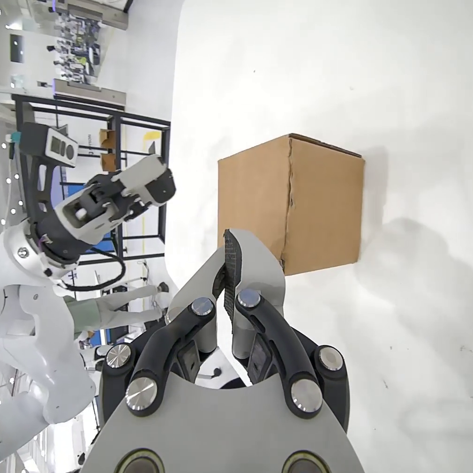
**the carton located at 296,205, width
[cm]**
approximately 11.4 cm

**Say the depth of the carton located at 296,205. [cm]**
approximately 13.4 cm

